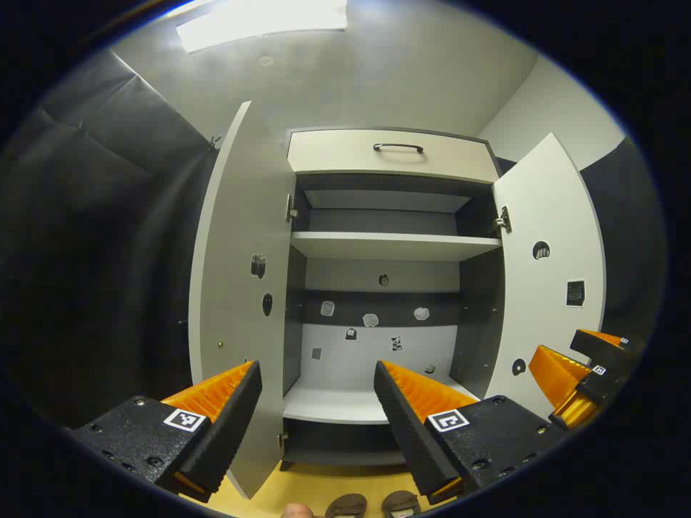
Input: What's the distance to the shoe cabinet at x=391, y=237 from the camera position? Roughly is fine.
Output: Roughly 443mm
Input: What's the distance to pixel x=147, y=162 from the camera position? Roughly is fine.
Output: Roughly 463mm
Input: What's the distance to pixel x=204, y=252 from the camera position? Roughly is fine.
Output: Roughly 190mm
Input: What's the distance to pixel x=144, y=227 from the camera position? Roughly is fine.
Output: Roughly 505mm
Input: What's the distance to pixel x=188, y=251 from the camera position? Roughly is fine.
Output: Roughly 749mm
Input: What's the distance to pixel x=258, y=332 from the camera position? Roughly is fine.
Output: Roughly 320mm
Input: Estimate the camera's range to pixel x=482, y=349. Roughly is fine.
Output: Roughly 469mm
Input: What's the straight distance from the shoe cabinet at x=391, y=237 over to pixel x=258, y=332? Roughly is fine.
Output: Roughly 309mm
